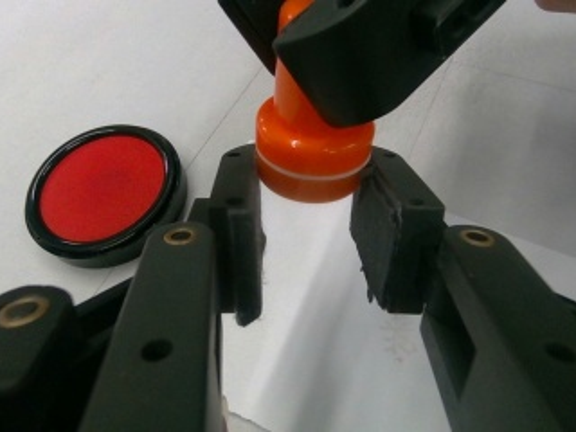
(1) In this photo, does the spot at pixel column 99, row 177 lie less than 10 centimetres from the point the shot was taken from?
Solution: nope
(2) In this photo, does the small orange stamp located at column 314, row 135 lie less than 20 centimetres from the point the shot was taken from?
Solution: yep
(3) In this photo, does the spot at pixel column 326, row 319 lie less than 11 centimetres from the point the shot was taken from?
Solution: nope
